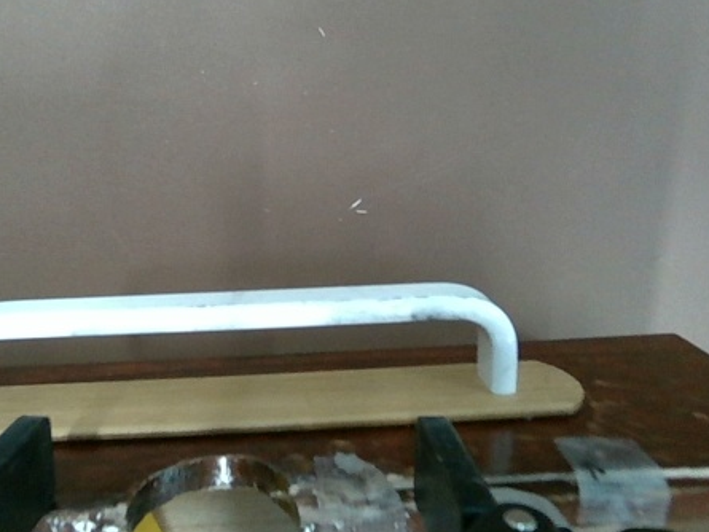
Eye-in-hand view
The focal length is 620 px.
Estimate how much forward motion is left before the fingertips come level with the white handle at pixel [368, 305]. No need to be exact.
2 in in the pointing direction.

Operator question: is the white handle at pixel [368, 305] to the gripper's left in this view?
no

